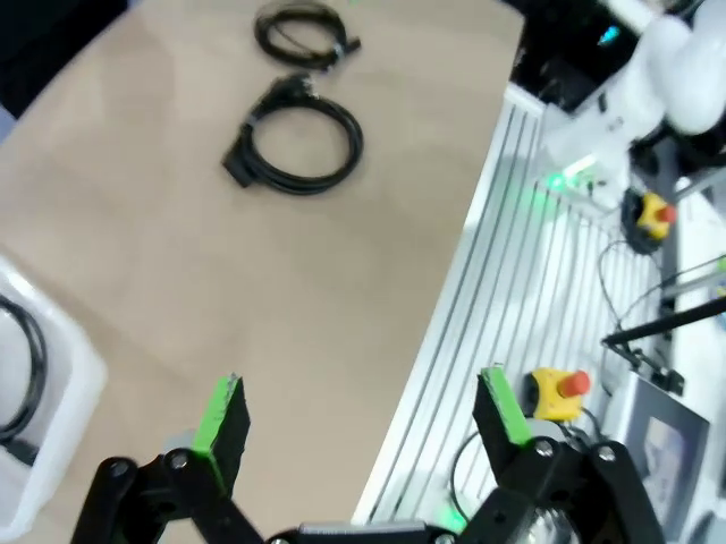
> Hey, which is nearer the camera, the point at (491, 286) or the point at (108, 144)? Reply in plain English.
The point at (108, 144), by the look of it.
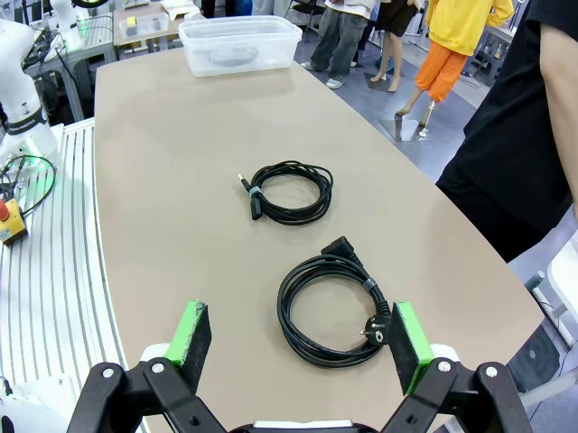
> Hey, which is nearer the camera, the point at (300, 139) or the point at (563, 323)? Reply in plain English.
The point at (300, 139), by the look of it.
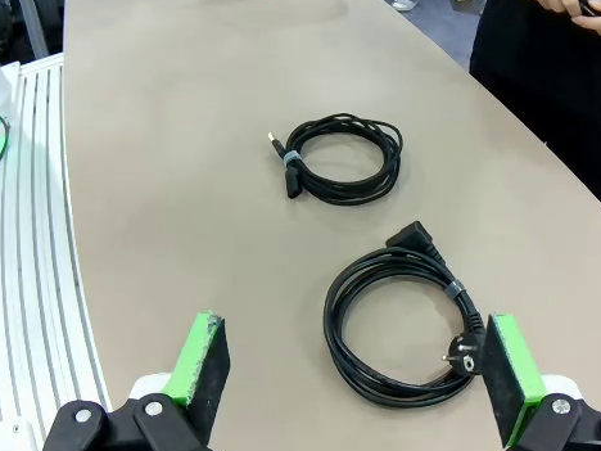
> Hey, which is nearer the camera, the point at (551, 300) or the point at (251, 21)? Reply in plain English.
The point at (551, 300), by the look of it.
